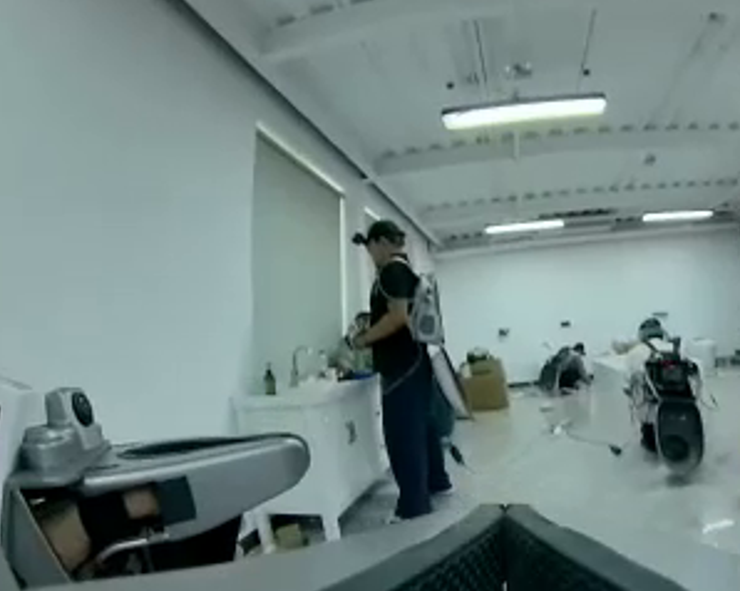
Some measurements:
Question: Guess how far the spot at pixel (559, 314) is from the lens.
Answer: The range from the camera to the spot at pixel (559, 314) is 15.7 feet.

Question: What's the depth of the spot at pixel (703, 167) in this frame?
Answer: The spot at pixel (703, 167) is at a depth of 10.9 feet.

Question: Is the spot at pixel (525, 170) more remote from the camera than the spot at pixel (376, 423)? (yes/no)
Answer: Yes.

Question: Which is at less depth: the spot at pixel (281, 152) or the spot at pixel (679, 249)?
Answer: In the depth comparison of the spot at pixel (281, 152) and the spot at pixel (679, 249), the closer one is the spot at pixel (281, 152).

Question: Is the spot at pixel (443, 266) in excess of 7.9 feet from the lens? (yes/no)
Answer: Yes.

